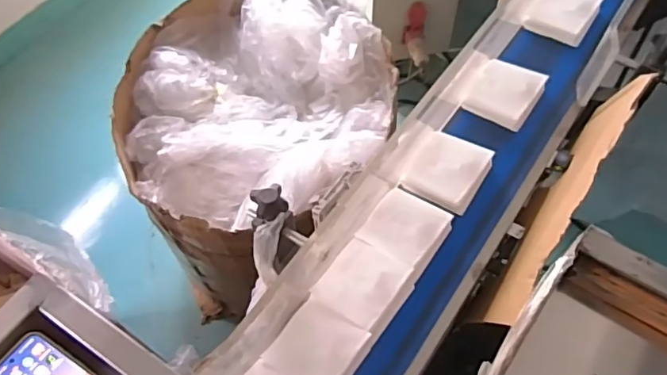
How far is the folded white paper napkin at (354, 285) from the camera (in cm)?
64.1
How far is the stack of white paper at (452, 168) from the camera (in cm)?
72.4
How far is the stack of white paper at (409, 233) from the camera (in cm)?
68.0
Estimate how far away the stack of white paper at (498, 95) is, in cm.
78.5
